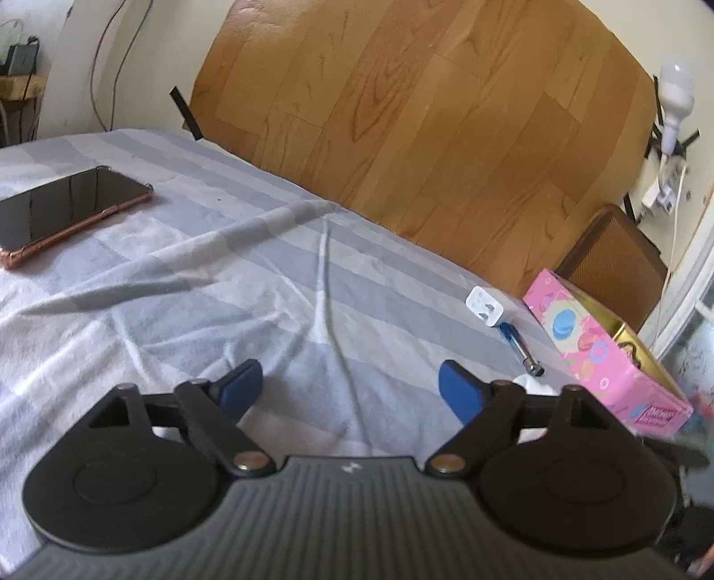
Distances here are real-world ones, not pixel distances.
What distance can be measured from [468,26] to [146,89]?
53.2cm

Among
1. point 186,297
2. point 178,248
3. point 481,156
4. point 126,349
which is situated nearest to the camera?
point 126,349

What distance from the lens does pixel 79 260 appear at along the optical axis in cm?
15.2

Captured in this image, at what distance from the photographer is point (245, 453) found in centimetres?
6.3

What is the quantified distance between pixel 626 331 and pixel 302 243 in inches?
27.53

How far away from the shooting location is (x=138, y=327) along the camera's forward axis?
0.463ft

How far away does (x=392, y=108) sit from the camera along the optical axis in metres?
0.425

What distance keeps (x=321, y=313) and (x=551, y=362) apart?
0.303 meters

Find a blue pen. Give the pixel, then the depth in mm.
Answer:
[520,348], 313 mm

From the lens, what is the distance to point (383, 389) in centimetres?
18.8

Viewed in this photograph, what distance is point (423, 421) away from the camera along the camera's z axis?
0.178 metres

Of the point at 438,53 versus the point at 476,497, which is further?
the point at 438,53

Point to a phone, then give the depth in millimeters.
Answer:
(67,210), 170 millimeters

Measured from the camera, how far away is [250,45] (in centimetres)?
38.9

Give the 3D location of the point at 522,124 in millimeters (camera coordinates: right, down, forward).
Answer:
(265, -247, 413)

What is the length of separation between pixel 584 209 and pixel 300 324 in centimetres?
55.1

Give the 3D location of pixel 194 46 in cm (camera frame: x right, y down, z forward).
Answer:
(-25.0, -39.0, 39.1)

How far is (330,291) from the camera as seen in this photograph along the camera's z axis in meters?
0.257

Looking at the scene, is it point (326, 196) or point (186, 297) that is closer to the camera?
point (186, 297)

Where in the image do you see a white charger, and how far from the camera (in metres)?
[484, 307], 0.351 metres

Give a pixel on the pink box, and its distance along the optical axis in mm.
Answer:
[603,353], 313 mm
